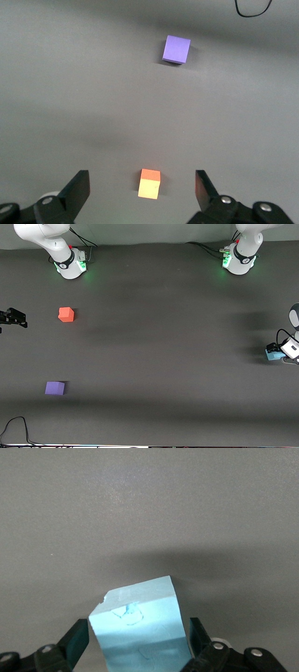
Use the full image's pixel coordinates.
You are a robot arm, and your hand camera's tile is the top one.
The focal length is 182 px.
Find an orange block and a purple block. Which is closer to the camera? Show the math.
Orange block: pixel (149, 184), depth: about 55.2 cm
Purple block: pixel (176, 49), depth: about 48.3 cm
Compare the depths: 48.3 < 55.2
Answer: purple block
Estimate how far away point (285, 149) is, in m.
0.584
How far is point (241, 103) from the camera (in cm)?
55.9
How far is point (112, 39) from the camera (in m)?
0.533
